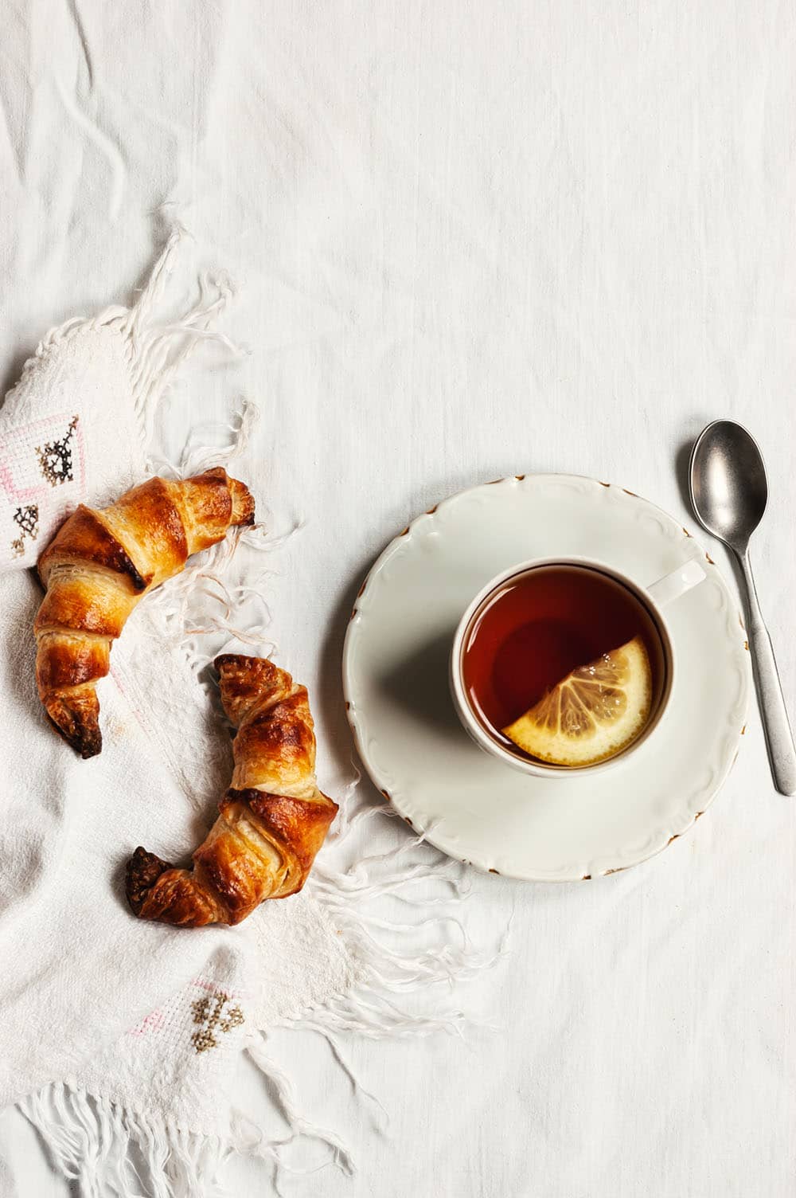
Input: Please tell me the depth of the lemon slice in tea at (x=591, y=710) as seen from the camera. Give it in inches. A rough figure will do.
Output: 20
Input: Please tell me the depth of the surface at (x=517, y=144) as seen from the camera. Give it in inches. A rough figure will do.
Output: 24
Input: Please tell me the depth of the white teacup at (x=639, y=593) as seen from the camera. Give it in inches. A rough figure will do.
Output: 20
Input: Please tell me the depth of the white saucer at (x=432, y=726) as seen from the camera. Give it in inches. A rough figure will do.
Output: 22
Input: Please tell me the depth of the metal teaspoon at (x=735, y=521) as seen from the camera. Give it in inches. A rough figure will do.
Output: 23
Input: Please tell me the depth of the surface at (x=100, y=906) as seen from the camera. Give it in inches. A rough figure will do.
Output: 21
